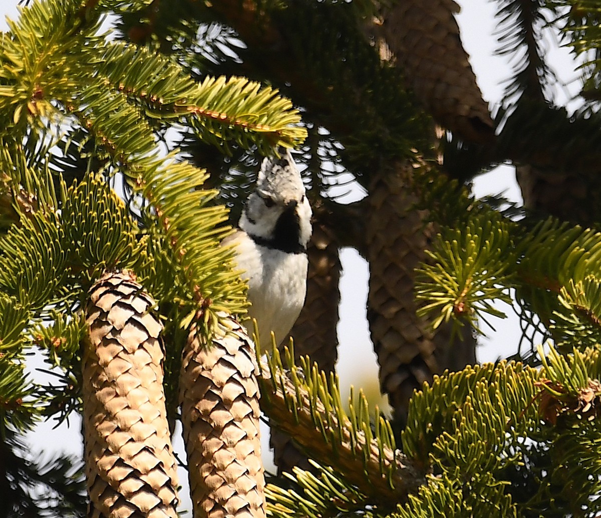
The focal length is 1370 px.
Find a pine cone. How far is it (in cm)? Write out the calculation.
Location: (397, 294)
Opposite edges: (386, 174), (402, 421)
Apparent size = √((402 - 386)² + (421 - 174)²) = 248 px
Physical size ≈ 9.8 cm
Depth = focal length · physical size / apparent size = 1370 · 9.8 / 248 = 54.1 cm
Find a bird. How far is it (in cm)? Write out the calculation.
Location: (273, 248)
Opposite edges: (270, 347), (286, 149)
Apparent size = √((286 - 270)² + (347 - 149)²) = 199 px
Physical size ≈ 8.9 cm
Depth = focal length · physical size / apparent size = 1370 · 8.9 / 199 = 61.3 cm
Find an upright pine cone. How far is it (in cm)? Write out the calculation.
Location: (314, 325)
Opposite edges: (289, 472), (323, 208)
Apparent size = √((323 - 289)² + (472 - 208)²) = 266 px
Physical size ≈ 11.6 cm
Depth = focal length · physical size / apparent size = 1370 · 11.6 / 266 = 59.7 cm
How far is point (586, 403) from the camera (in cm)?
42.8
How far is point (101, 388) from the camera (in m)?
0.408
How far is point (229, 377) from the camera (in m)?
0.437
